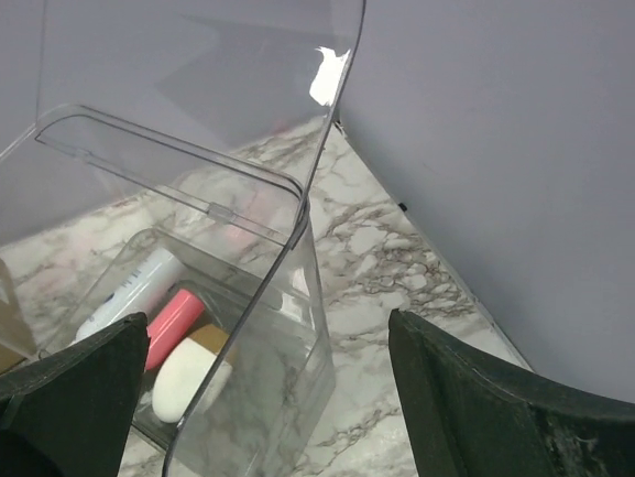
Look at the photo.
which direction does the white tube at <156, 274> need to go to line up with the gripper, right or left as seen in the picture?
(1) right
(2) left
1
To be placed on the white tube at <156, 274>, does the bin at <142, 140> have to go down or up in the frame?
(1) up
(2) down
2
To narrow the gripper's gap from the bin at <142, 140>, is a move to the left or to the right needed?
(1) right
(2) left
2
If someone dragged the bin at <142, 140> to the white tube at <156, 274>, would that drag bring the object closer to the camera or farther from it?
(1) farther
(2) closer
1
